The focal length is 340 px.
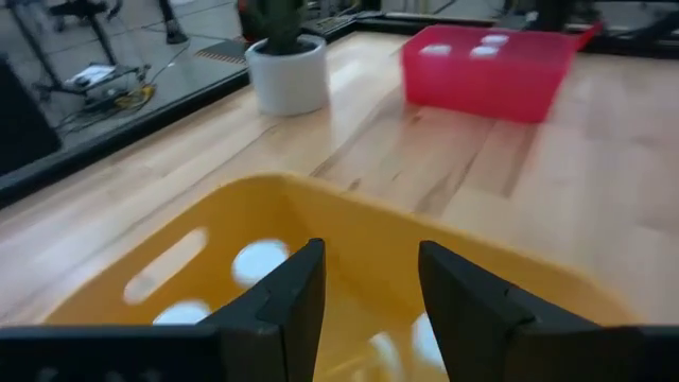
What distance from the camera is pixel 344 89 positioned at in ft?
1.583

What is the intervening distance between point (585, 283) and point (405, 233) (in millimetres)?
74

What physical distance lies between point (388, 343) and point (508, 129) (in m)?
0.290

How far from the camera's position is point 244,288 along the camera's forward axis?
0.515 feet

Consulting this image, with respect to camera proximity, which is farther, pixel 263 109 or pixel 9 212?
pixel 263 109

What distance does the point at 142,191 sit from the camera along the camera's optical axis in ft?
1.026

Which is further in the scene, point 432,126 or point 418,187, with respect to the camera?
point 432,126

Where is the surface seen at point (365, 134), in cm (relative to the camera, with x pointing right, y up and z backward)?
(2.5, 6.7, -38.2)

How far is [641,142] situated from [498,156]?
0.505 ft

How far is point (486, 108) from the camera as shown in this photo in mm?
393

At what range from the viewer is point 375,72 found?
1.733 ft

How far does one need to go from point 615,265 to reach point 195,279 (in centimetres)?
26.7

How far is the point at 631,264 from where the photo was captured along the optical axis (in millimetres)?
231

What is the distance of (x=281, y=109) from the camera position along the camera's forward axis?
423mm

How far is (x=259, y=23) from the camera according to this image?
0.401m

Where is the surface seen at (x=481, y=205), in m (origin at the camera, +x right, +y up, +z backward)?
(0.114, -0.009, -0.283)

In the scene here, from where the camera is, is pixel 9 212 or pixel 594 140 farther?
pixel 594 140

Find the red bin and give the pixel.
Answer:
[490, 70]
